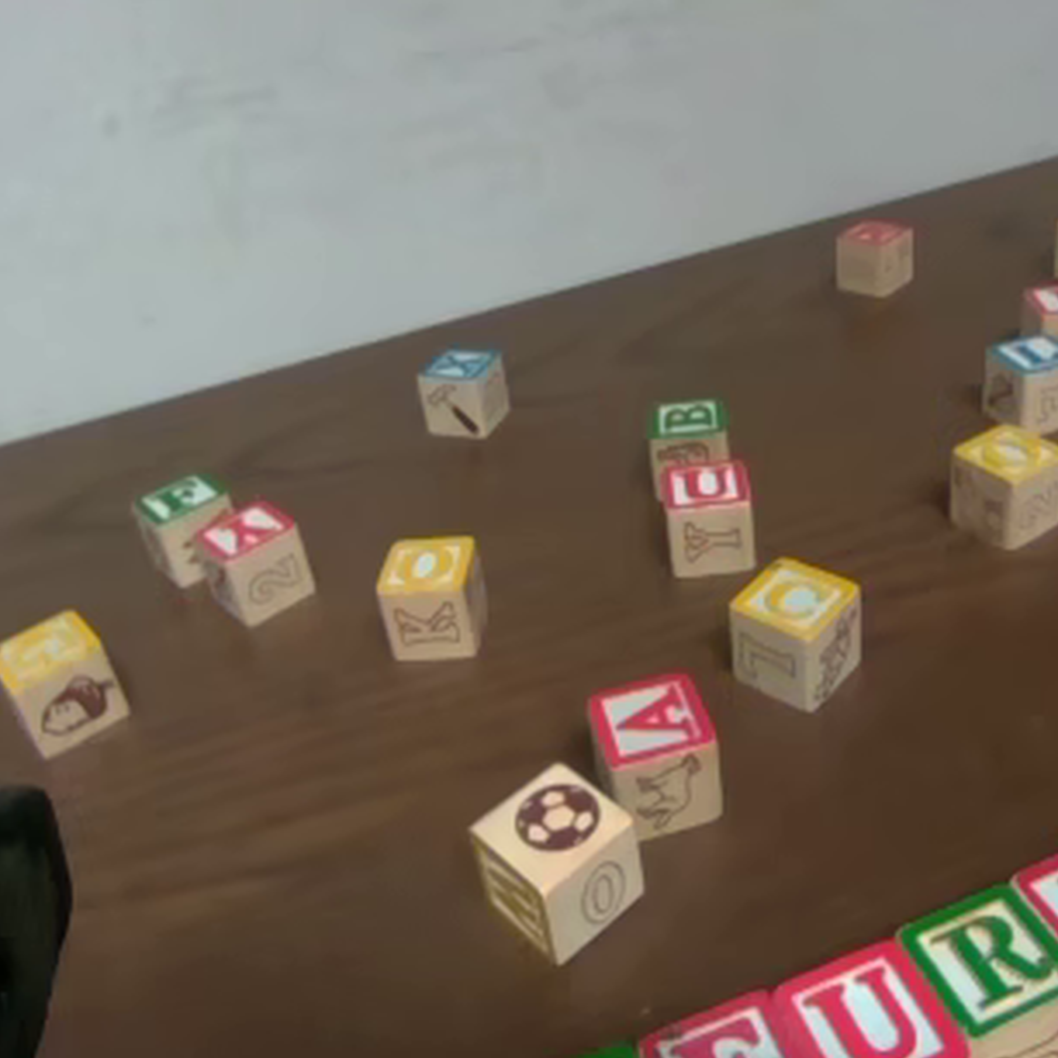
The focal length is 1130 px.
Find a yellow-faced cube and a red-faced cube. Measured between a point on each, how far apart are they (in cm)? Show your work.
Yellow-faced cube: pixel (1007, 468), depth ≈ 38.9 cm
Red-faced cube: pixel (655, 741), depth ≈ 29.8 cm
Difference in the image plane ≈ 14.5 cm
Depth difference = 38.9 − 29.8 = 9.1 cm
Distance = √(difference in the image plane² + depth difference²) = √(14.5² + 9.1²) = 17.1 cm
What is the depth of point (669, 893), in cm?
29.3
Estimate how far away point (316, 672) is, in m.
0.386
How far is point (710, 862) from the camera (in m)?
0.300
